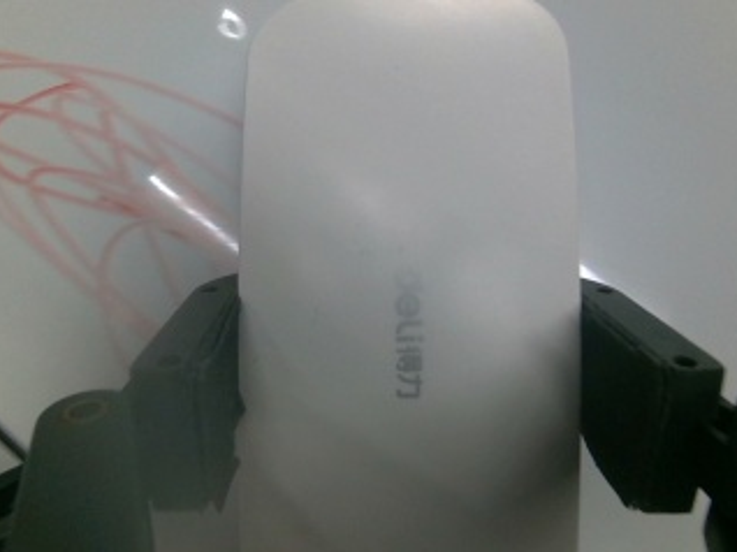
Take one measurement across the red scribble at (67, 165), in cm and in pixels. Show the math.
Real size ≈ 5.0 cm
Edges: (5, 222), (156, 84)
Size in pixels = √((156 - 5)² + (222 - 84)²) = 205 px
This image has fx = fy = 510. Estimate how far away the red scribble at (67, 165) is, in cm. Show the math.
Distance = focal length · real size / size in pixels = 510 · 5.0 / 205 = 12.4 cm
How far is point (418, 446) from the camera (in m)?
0.082
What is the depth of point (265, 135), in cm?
8.8
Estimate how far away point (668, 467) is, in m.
0.069
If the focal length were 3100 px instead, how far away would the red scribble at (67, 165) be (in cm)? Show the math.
Distance = focal length · real size / size in pixels = 3100 · 5.0 / 205 = 75.6 cm
